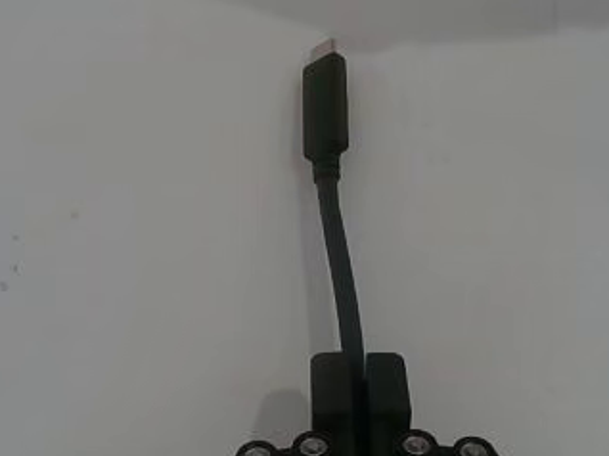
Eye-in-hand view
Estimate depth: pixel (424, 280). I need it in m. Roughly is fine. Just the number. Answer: 0.19
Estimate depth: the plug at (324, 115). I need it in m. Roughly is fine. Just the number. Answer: 0.20
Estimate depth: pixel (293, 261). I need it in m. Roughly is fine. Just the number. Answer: 0.20
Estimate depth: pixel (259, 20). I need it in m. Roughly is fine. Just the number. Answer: 0.23
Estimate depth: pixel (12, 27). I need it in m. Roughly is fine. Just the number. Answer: 0.24
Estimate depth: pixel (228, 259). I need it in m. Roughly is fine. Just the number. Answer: 0.20
